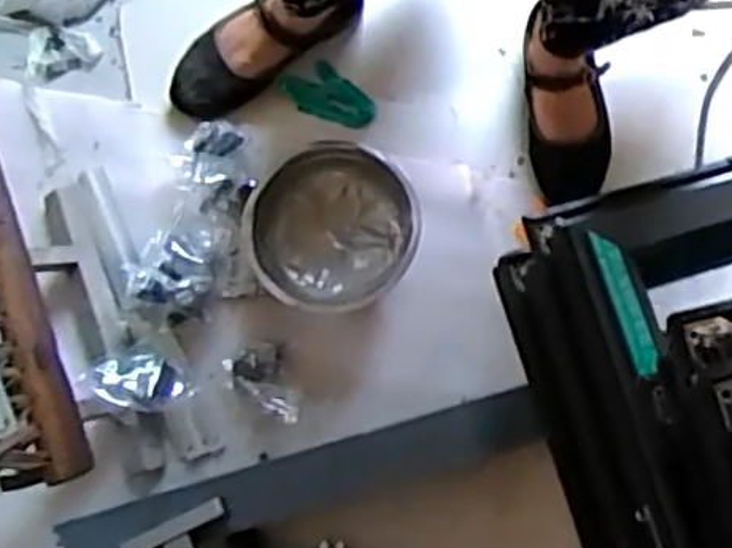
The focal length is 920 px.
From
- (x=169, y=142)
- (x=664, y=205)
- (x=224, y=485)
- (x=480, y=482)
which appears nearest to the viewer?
(x=664, y=205)

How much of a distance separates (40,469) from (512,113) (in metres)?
0.647

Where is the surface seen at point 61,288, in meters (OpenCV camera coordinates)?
(-0.319, 0.014, 0.994)

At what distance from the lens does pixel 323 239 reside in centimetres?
102.8

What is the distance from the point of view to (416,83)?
3.617 ft

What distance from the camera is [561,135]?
1030 millimetres

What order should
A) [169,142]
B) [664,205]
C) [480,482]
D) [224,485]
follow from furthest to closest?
[169,142]
[480,482]
[224,485]
[664,205]

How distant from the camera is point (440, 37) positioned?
43.72 inches

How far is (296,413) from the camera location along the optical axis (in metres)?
0.997

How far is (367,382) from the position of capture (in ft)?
3.343

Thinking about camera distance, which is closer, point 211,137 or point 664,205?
point 664,205

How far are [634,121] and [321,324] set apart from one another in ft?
1.439

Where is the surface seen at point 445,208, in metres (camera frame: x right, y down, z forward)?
(0.091, -0.075, 1.049)

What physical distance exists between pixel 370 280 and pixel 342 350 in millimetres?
85

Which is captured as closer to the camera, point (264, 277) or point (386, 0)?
point (264, 277)

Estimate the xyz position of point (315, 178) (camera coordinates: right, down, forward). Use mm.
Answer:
(-56, -106, 1026)

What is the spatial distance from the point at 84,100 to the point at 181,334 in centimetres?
29.6

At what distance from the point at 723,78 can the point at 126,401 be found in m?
0.779

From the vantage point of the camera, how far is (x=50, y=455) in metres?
0.722

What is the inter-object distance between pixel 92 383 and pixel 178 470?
12.7cm

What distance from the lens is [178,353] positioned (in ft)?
3.392

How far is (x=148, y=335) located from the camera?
1.003 m

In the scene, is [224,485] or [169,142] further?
[169,142]
